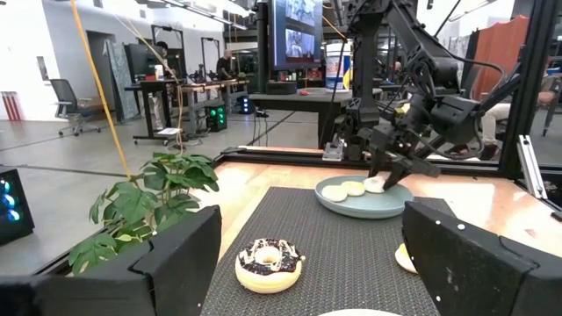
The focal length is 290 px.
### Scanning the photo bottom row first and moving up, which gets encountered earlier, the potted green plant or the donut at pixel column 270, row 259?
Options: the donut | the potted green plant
the donut

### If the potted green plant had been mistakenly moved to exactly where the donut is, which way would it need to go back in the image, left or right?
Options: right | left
left

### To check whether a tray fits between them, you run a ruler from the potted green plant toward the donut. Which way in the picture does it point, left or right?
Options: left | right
right

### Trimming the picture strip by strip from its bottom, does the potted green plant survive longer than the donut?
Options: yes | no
yes

